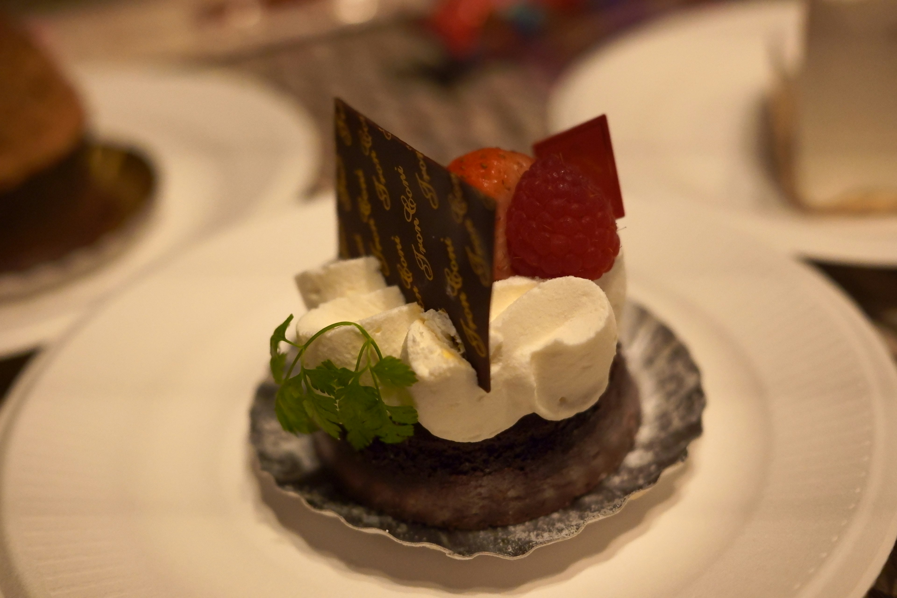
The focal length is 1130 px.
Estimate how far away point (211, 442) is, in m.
0.251
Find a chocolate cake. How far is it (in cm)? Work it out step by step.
Pixel: (492, 465)
Opposite edges: (347, 492), (632, 438)
Apparent size = sqrt((632 - 347)^2 + (492 - 438)^2) = 290 px
Real size: about 5.7 cm
Distance = focal length * real size / apparent size = 1130 * 5.7 / 290 = 22.2 cm
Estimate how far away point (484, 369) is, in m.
0.206
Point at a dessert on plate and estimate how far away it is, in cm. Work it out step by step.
Pixel: (457, 319)
Opposite edges: (439, 524), (490, 151)
Apparent size = sqrt((490 - 439)^2 + (524 - 151)^2) = 376 px
Real size: about 7.3 cm
Distance = focal length * real size / apparent size = 1130 * 7.3 / 376 = 21.9 cm
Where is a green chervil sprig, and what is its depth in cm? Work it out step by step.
Pixel: (341, 392)
Opposite edges: (271, 370), (416, 417)
Apparent size = sqrt((416 - 271)^2 + (417 - 370)^2) = 152 px
Real size: about 2.9 cm
Distance = focal length * real size / apparent size = 1130 * 2.9 / 152 = 21.6 cm
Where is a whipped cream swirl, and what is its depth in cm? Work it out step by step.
Pixel: (522, 345)
Opposite edges: (296, 326), (614, 356)
Apparent size = sqrt((614 - 296)^2 + (356 - 326)^2) = 319 px
Real size: about 6.0 cm
Distance = focal length * real size / apparent size = 1130 * 6.0 / 319 = 21.3 cm
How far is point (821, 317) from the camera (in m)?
0.253
